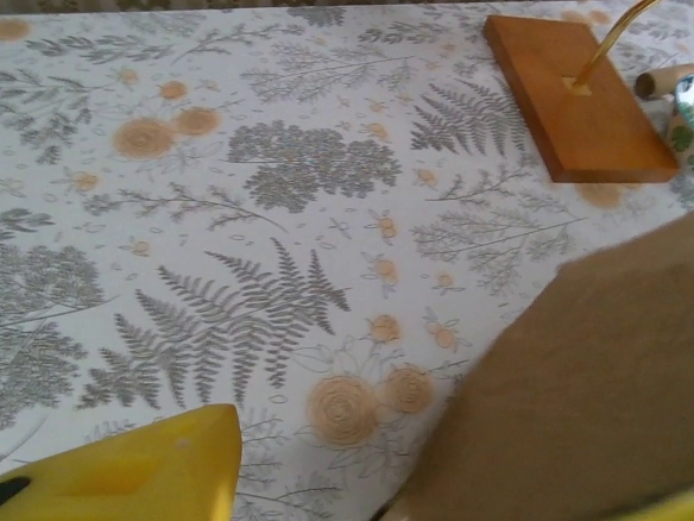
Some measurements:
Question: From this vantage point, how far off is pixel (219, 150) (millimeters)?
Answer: 343

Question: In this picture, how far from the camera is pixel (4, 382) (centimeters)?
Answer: 24

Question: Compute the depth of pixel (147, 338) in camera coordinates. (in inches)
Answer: 10

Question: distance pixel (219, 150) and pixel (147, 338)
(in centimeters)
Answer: 15

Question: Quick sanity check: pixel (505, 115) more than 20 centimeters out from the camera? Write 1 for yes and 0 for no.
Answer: 1

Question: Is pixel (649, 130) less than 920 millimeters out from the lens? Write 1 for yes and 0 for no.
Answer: 1

